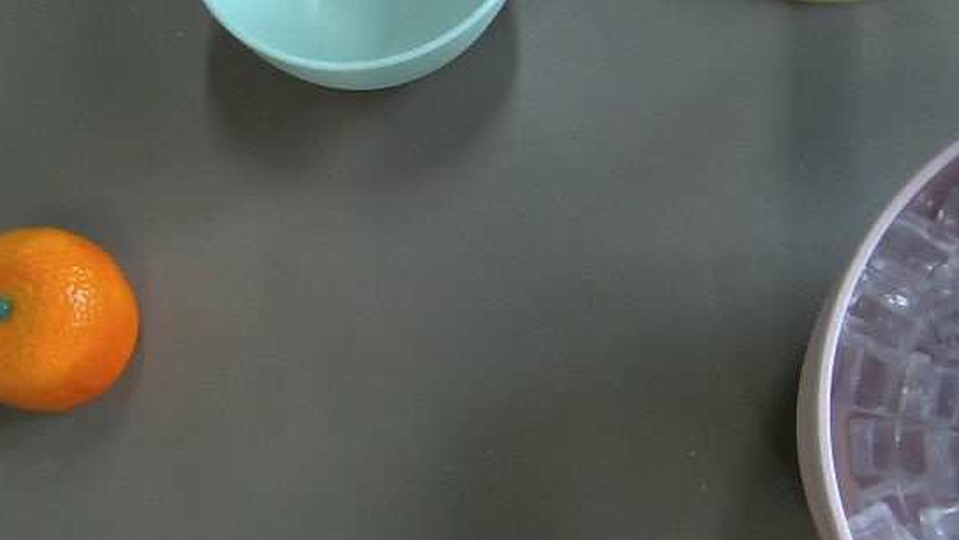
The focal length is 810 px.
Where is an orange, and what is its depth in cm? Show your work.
Position in the image: (34, 309)
Edge pixels: (9, 402), (66, 231)
Span in the image = √((66 - 9)² + (402 - 231)²) = 180 px
True span ≈ 6.7 cm
Distance from the camera = focal length · true span / span in the image = 810 · 6.7 / 180 = 30.1 cm
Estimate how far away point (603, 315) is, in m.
0.327
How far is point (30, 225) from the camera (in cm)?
35.9
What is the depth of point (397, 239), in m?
0.341
